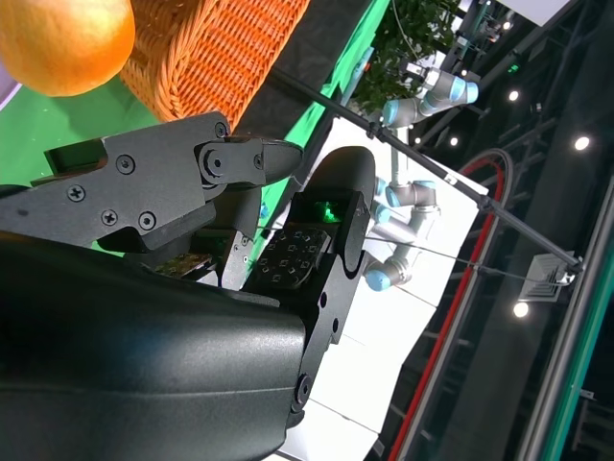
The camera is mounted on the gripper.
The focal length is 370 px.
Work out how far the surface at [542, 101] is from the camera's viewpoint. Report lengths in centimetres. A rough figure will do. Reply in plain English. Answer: Looking through the camera, the surface at [542, 101] is about 423 centimetres away.
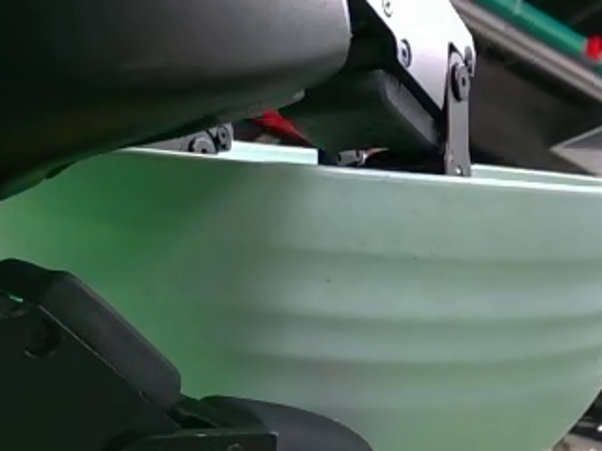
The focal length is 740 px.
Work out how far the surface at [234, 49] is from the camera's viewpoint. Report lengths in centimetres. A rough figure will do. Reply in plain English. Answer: Looking through the camera, the surface at [234, 49] is about 7 centimetres away.
